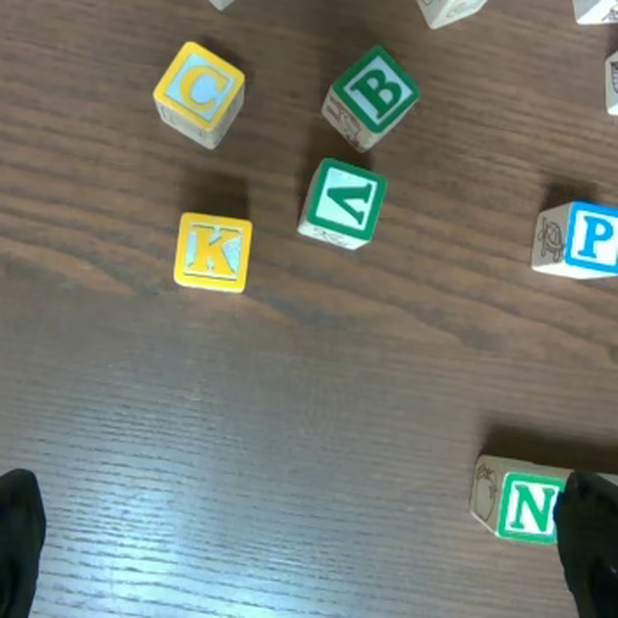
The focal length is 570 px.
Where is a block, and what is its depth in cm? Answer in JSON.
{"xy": [199, 92], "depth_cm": 24.2}
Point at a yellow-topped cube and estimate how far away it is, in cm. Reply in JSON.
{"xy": [215, 237], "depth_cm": 24.1}
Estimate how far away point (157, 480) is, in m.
0.266
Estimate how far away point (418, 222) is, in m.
0.282
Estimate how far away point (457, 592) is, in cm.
28.1
